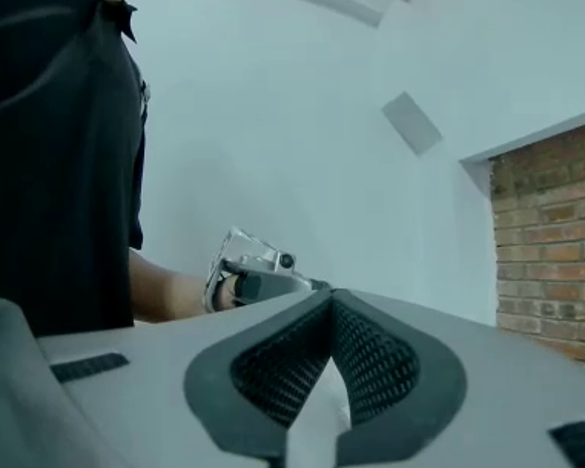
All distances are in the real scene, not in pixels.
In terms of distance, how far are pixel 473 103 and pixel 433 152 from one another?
0.751 feet

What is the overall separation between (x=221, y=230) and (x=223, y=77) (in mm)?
477

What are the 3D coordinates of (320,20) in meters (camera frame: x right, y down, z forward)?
(0.077, -0.884, 0.705)

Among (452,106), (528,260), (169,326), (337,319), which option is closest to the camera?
(169,326)

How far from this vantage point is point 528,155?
481 millimetres

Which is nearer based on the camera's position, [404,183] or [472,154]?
[472,154]

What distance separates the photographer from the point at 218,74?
2.042 feet

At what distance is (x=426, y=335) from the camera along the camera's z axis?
6.7cm

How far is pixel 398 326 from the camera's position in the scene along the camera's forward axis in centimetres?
7.5

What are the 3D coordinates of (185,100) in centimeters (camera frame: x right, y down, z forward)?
(-33.9, -37.7, 60.3)

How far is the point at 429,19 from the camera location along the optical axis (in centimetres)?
63.9

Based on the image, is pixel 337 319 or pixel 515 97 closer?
pixel 337 319

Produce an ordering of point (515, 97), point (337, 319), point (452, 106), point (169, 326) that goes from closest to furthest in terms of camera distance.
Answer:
point (169, 326) < point (337, 319) < point (515, 97) < point (452, 106)

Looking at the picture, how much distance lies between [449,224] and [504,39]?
661 millimetres

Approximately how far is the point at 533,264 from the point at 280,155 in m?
0.877

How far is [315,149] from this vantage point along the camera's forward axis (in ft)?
2.272

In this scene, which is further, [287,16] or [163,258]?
[287,16]

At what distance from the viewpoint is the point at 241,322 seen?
3.49 inches

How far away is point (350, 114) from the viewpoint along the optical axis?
724 mm

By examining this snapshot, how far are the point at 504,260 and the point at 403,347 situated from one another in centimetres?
87.0

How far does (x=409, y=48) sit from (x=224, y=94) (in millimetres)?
735

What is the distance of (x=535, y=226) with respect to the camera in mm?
490

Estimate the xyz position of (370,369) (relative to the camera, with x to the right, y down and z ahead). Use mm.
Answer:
(27, 53, 83)
